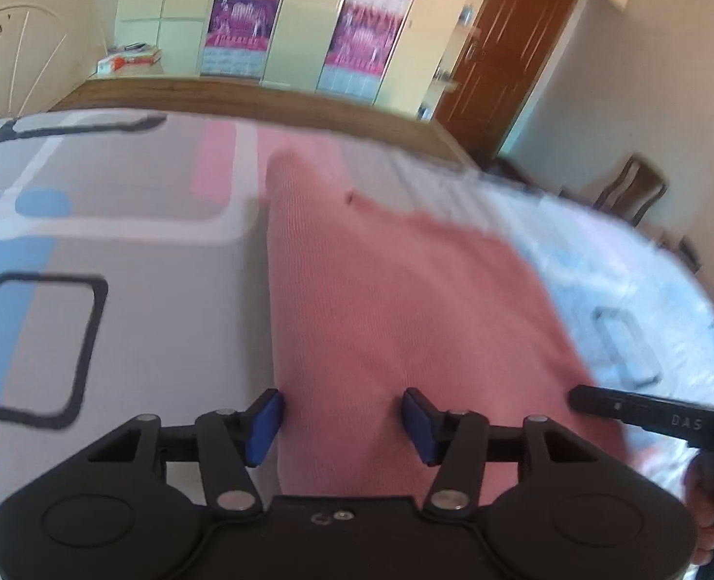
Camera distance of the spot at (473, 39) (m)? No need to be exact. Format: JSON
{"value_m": 2.4}
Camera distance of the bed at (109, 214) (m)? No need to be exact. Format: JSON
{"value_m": 0.2}
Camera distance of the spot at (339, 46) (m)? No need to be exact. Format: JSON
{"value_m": 1.9}
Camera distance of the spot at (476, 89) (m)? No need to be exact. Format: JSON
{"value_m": 2.8}
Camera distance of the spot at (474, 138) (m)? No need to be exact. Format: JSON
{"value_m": 3.2}
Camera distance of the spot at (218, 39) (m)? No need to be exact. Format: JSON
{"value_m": 1.7}
